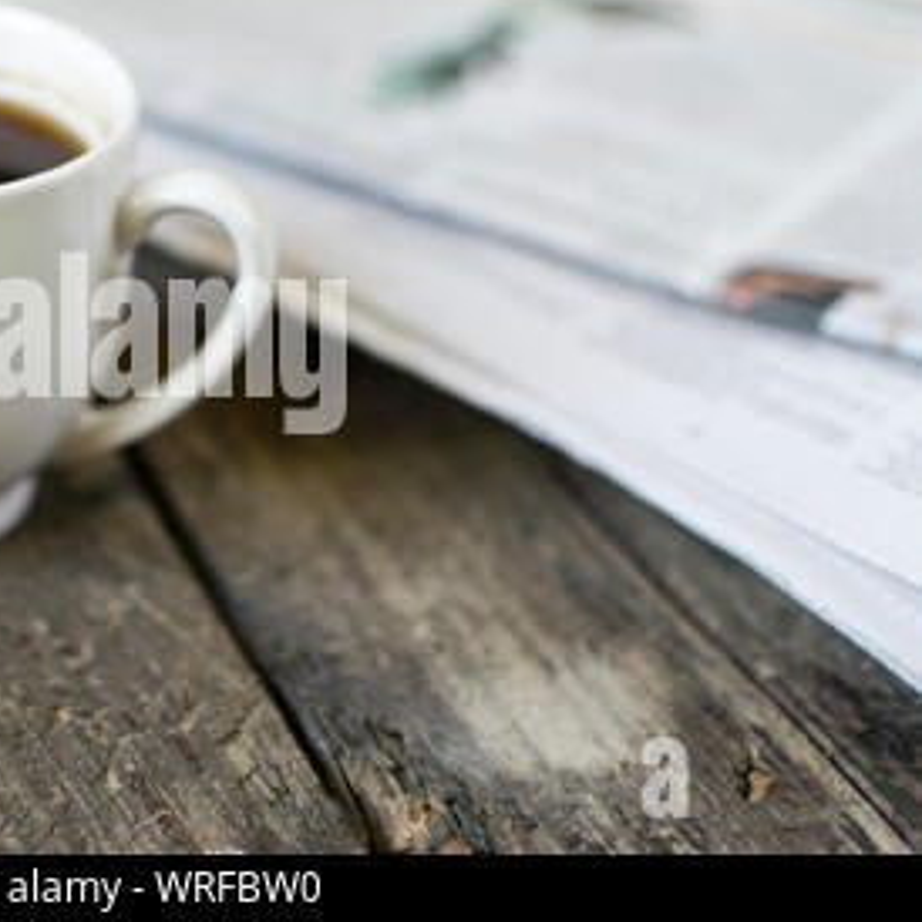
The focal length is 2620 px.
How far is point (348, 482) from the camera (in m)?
0.474
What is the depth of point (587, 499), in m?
0.471
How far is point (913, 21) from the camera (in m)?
0.573
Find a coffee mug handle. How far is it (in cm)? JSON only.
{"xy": [223, 331], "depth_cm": 44.6}
